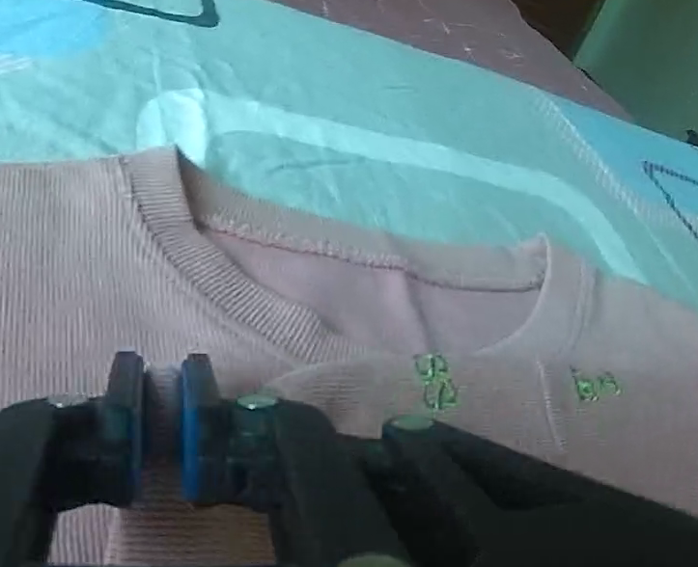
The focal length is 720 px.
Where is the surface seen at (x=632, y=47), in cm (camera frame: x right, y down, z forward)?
(143.2, -106.8, 317.9)

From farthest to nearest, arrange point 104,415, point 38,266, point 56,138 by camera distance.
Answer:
point 56,138 → point 38,266 → point 104,415

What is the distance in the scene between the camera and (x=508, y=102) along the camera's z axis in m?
0.435

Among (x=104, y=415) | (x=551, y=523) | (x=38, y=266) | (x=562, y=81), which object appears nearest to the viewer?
(x=551, y=523)

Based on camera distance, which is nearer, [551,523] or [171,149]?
[551,523]

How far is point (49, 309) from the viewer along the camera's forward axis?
6.58 inches

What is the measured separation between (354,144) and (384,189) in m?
0.030

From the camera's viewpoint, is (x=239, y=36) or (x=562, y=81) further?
(x=562, y=81)

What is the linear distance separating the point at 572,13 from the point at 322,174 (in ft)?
11.244

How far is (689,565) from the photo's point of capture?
0.066m

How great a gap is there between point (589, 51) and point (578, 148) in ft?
11.063

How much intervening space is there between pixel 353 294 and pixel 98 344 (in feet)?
0.292

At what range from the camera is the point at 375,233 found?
25.9 cm

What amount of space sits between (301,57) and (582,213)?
16.7 centimetres

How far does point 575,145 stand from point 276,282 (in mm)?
288

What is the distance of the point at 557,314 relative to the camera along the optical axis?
0.275 metres

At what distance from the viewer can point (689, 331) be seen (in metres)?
0.316

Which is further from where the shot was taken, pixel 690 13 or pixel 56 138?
pixel 690 13

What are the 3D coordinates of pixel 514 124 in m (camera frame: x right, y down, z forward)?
(0.100, -0.090, 0.411)

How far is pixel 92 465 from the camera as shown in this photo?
0.098 metres

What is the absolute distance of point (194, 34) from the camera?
0.322 metres

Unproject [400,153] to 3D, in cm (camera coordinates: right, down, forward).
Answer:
(2.4, -5.7, 32.1)

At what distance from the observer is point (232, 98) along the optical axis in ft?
0.962
